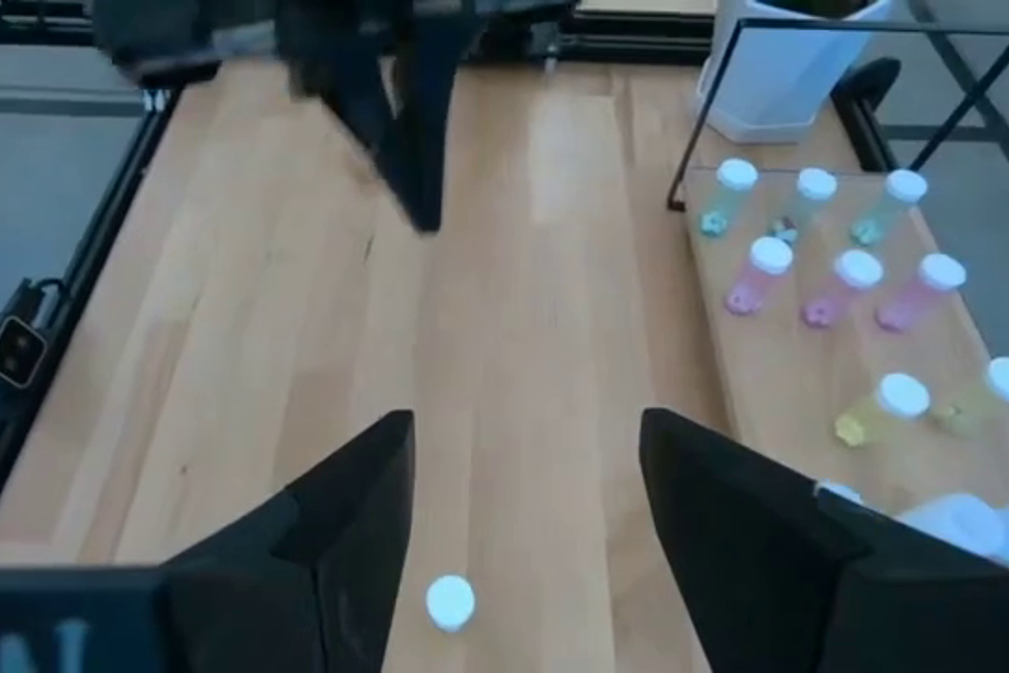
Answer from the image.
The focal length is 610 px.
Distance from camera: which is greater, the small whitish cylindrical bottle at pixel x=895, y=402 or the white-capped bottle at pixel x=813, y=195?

The white-capped bottle

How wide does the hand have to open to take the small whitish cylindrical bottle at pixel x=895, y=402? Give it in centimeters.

3.0 centimeters

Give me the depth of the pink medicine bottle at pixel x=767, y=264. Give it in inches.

15.9 inches

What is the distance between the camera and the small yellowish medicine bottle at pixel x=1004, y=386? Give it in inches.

13.9 inches

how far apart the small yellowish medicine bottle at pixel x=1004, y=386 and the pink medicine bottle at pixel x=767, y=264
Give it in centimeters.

14.9 centimeters

